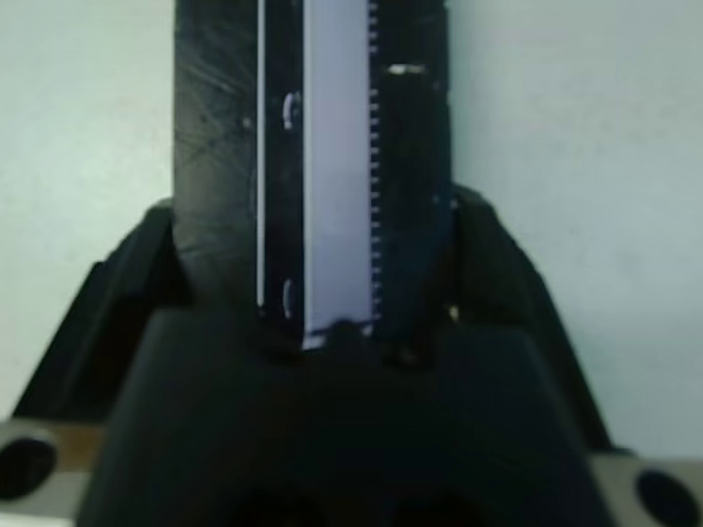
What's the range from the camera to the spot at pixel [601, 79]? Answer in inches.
About 5.3 in.

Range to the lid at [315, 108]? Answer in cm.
About 8.4 cm.

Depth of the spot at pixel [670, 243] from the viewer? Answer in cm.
About 13.8 cm.

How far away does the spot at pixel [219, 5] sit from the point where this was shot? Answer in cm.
About 8.1 cm.

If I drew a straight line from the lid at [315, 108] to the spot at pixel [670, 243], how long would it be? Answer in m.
About 0.119 m.

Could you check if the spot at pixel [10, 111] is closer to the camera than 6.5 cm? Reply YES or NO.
NO.

